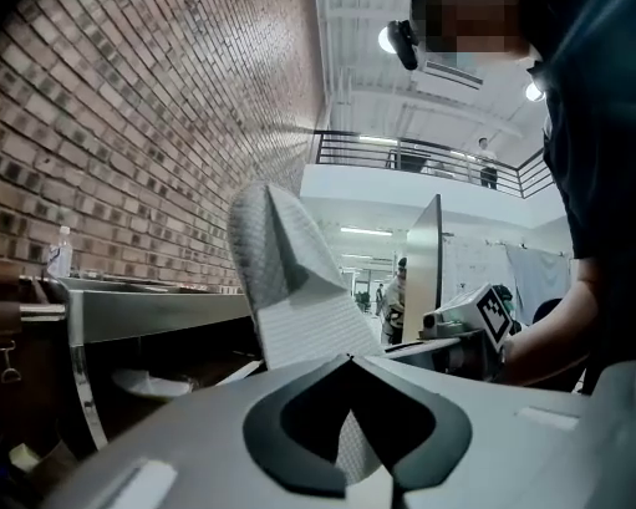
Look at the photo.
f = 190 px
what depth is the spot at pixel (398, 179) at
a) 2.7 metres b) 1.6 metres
a)
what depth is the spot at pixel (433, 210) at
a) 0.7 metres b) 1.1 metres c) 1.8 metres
b)
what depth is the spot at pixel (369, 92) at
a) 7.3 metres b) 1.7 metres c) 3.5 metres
c)
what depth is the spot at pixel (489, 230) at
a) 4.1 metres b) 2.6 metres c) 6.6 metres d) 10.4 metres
b)
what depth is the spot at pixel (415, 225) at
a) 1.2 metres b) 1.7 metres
b)
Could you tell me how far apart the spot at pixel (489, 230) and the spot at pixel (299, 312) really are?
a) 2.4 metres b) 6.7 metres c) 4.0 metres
c)
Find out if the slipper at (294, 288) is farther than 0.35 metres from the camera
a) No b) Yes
a)
